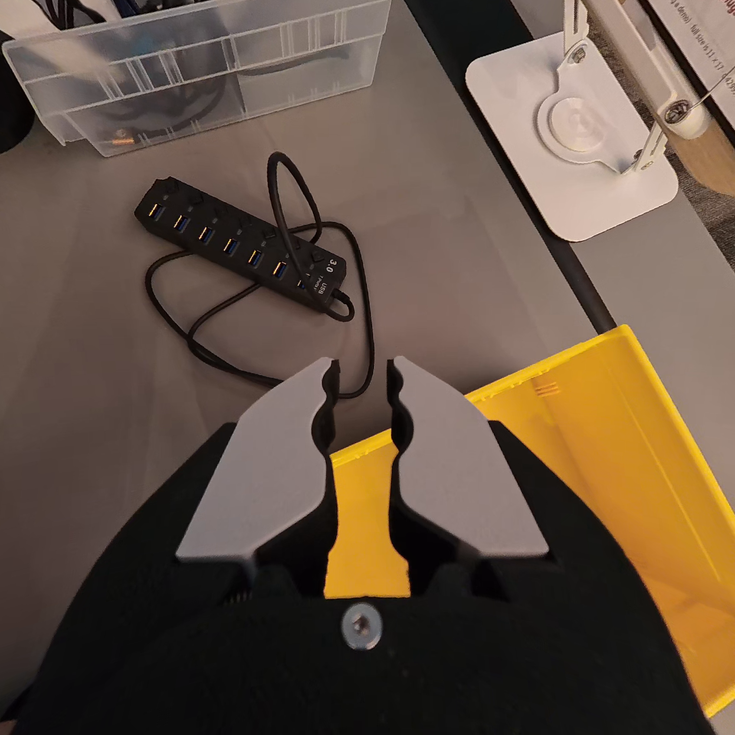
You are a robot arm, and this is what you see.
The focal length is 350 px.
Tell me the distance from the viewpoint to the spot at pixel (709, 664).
0.203 meters
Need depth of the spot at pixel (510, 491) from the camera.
0.074 meters
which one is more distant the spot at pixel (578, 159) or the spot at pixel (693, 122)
The spot at pixel (578, 159)
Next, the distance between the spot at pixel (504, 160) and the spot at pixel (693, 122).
0.174 meters
